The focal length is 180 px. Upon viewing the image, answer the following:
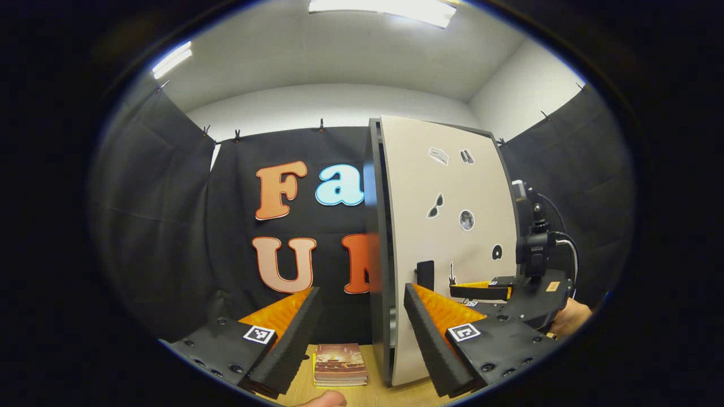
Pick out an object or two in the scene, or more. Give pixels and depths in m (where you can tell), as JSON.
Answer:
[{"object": "wooden table", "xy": [396, 395]}, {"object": "cabinet door", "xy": [447, 237], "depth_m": 0.318}, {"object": "handle", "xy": [425, 275], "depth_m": 0.284}]

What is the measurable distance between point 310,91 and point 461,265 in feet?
6.735

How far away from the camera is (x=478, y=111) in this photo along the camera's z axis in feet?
4.956

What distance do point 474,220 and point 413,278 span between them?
7.64 inches

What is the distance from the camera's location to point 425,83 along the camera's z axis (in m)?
1.494

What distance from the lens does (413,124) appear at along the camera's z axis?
39.9cm

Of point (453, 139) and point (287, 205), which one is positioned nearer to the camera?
point (453, 139)

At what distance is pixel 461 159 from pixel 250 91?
2.438 m

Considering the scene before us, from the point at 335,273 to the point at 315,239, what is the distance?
0.181 metres

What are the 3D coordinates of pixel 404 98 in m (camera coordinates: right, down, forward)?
(0.464, -1.293, 1.558)

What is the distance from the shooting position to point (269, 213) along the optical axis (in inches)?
29.34

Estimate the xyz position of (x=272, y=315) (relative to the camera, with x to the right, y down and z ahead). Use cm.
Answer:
(-5.6, 8.0, 8.4)

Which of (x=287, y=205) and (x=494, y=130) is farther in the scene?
(x=494, y=130)

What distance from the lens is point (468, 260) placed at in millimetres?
308

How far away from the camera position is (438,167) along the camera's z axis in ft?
1.187

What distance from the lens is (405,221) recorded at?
0.322 metres

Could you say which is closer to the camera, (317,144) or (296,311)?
(296,311)

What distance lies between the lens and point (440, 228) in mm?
323
